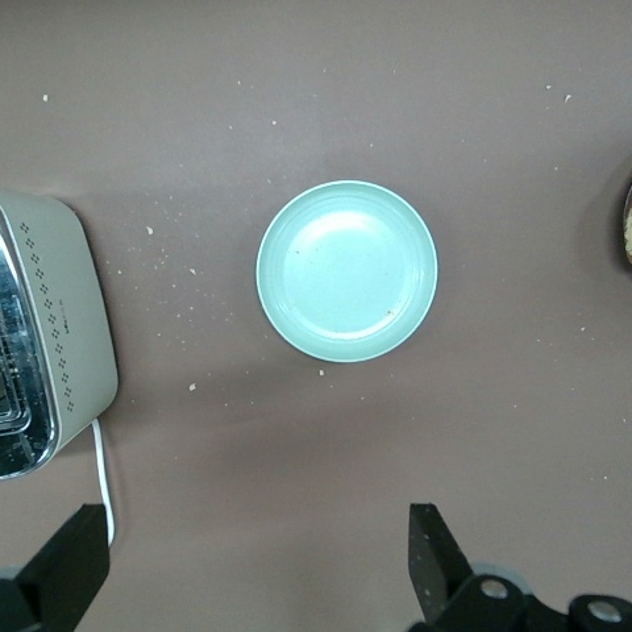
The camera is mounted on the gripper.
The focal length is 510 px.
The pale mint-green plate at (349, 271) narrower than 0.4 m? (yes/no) yes
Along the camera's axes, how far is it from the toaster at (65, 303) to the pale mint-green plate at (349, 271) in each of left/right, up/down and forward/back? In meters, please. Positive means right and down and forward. 0.272, -0.039, 0.108
